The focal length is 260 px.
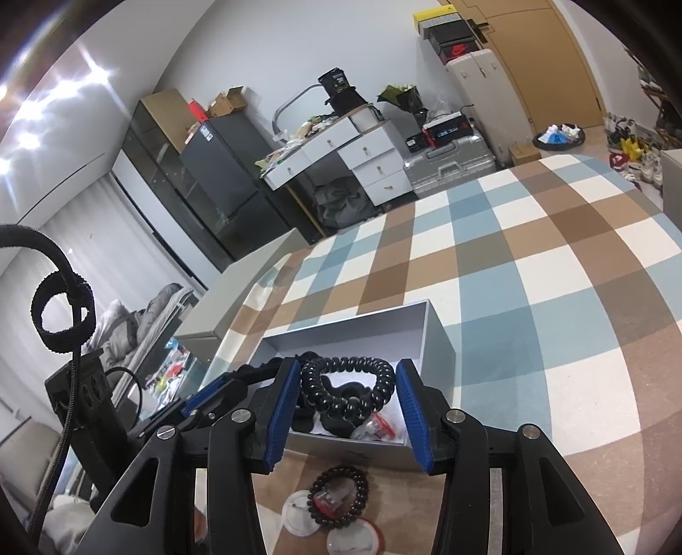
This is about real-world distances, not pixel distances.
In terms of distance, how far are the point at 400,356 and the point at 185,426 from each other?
180mm

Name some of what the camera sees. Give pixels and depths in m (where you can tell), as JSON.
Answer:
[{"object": "black spiral hair tie", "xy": [348, 380]}, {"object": "box", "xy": [433, 337], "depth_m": 0.157}, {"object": "dark bead bracelet", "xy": [339, 498]}]

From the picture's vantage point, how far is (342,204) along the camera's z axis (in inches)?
77.02

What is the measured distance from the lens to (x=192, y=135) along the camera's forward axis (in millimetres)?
1636

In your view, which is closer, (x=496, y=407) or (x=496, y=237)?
(x=496, y=407)

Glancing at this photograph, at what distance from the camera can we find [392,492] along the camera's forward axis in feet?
0.462

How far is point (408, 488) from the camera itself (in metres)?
0.137

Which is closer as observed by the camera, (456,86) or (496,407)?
(496,407)

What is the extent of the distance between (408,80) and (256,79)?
4.190 ft

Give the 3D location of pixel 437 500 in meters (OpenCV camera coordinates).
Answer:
(0.055, 0.126, 0.121)

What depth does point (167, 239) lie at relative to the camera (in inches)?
103.15

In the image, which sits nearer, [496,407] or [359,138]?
[496,407]

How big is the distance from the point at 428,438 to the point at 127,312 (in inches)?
99.49

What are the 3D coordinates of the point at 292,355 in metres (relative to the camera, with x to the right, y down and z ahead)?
(-0.060, 0.063, 0.273)

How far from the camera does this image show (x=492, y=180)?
36.6cm

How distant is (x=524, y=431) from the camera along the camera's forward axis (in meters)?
0.062

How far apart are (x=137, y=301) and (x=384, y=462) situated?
3.415 metres

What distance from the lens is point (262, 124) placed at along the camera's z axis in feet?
6.229
